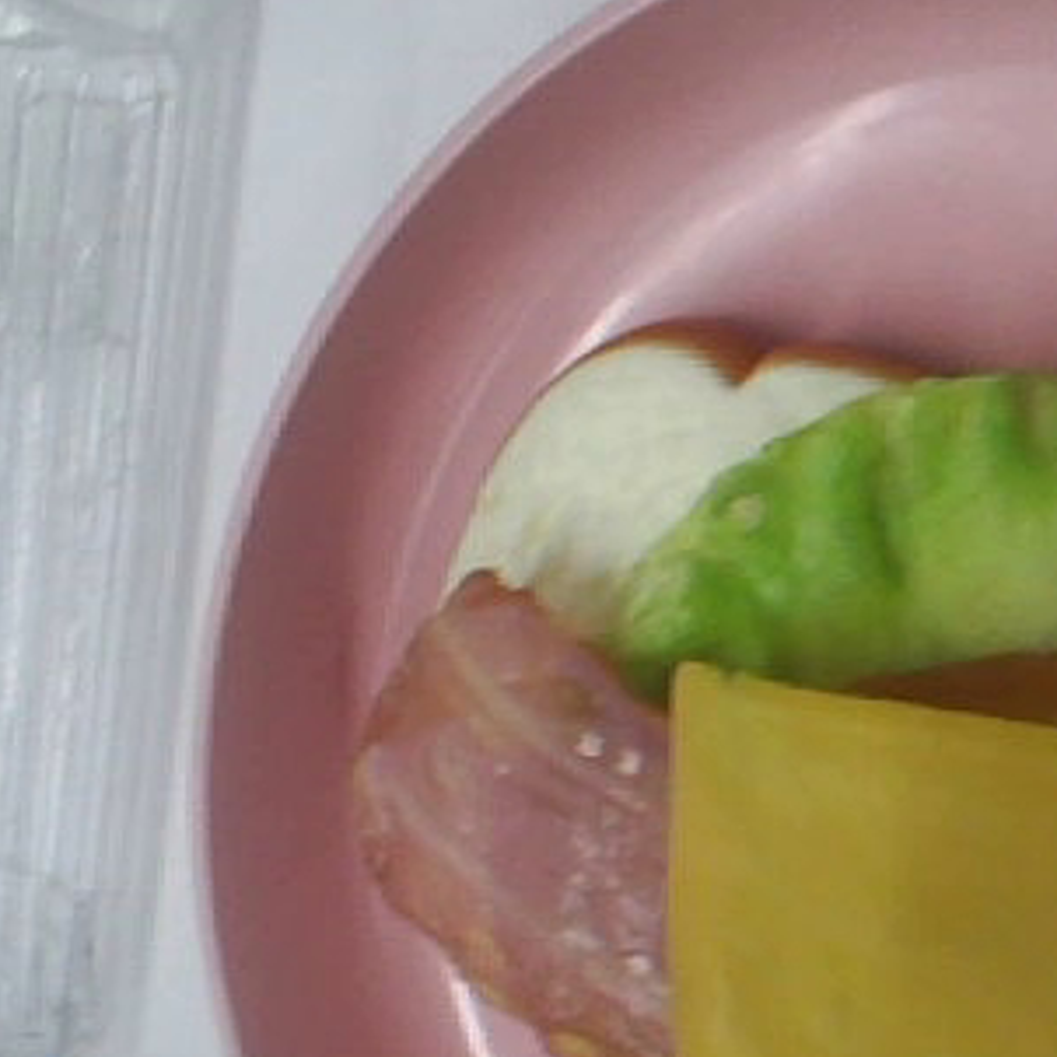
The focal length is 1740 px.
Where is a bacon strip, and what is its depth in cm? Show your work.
Location: (512, 768)
Edge pixels: (509, 589), (513, 1009)
Span in pixels = √((513 − 509)² + (1009 − 589)²) = 420 px
Real span ≈ 5.4 cm
Distance from the camera = focal length × real span / span in pixels = 1740 × 5.4 / 420 = 22.4 cm
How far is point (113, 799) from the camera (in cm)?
29.7
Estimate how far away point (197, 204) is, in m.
0.277
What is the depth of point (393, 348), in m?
0.233
